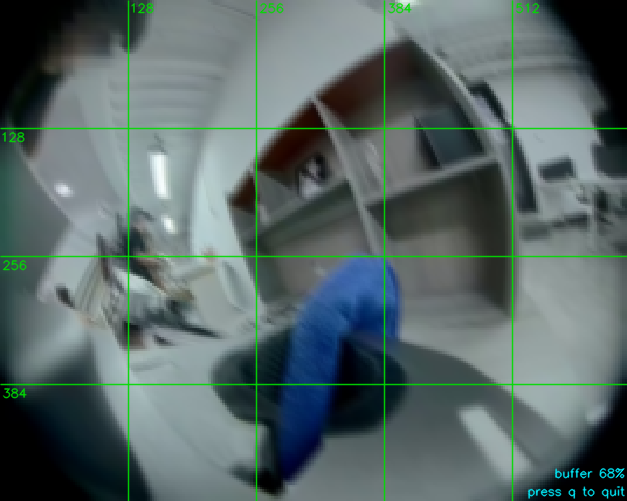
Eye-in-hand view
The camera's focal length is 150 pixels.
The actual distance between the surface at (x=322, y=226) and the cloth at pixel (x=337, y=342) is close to 46.1 cm.
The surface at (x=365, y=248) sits 43.5 cm from the camera.
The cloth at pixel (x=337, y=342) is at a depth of 7.4 cm.
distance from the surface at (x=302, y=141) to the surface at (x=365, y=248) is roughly 39.6 cm
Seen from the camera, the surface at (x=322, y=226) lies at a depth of 51.5 cm.
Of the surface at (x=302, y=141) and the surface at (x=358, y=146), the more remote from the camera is the surface at (x=302, y=141).
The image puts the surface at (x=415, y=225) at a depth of 32.9 cm.
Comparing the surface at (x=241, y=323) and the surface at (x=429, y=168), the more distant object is the surface at (x=241, y=323).
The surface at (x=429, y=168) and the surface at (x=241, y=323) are 81.3 cm apart.
